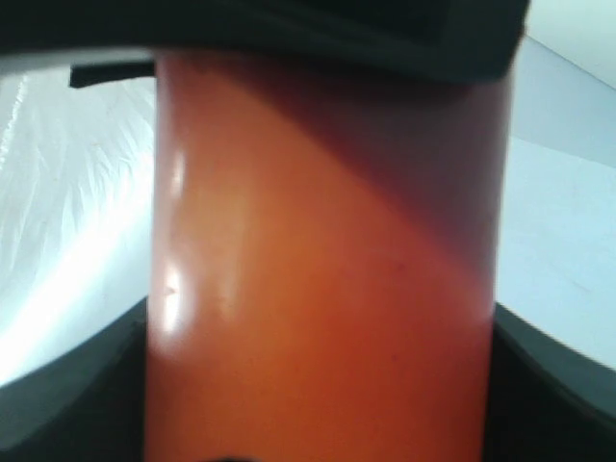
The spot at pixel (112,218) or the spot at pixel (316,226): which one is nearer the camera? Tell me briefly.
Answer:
Looks like the spot at pixel (316,226).
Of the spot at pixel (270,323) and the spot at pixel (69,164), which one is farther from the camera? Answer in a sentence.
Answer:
The more distant is the spot at pixel (69,164).
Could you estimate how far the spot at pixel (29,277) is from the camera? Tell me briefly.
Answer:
Depth: 35 cm.
